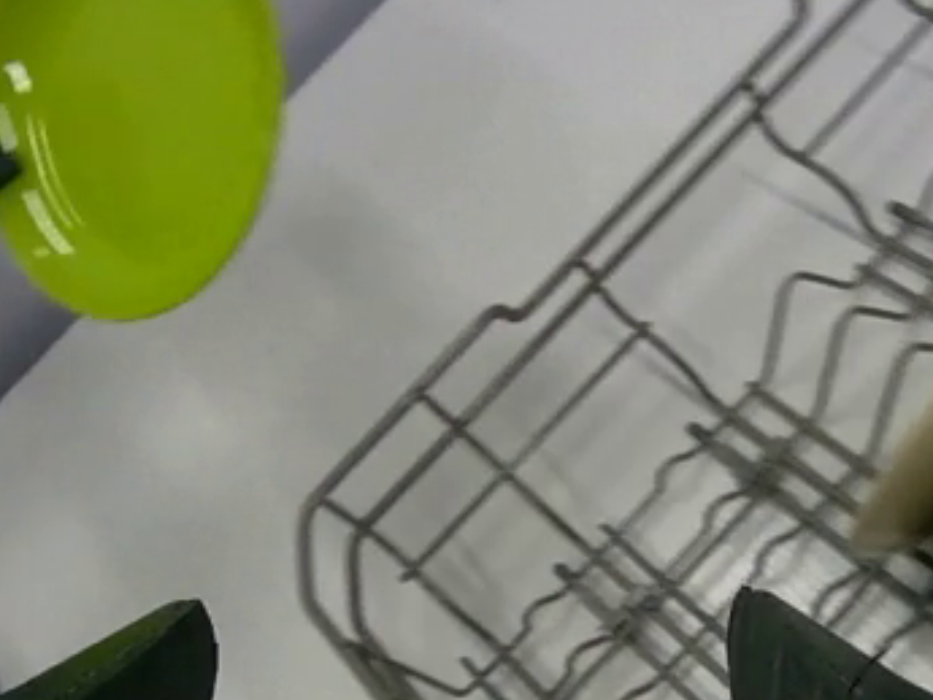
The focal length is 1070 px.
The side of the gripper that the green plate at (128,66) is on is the left.
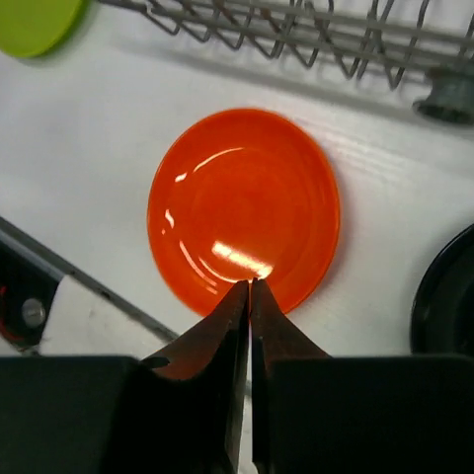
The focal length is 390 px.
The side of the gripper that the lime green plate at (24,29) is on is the left.
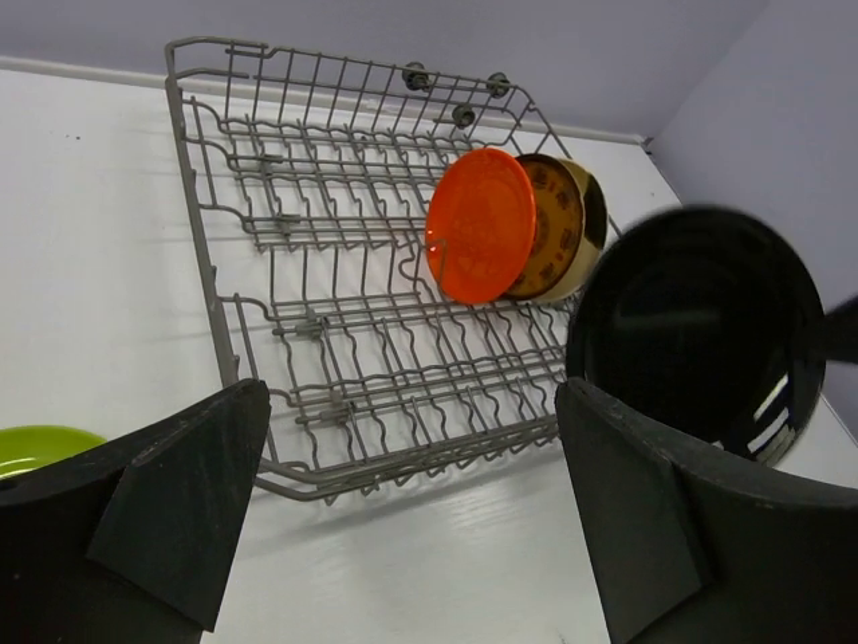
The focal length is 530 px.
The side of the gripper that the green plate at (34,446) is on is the left.
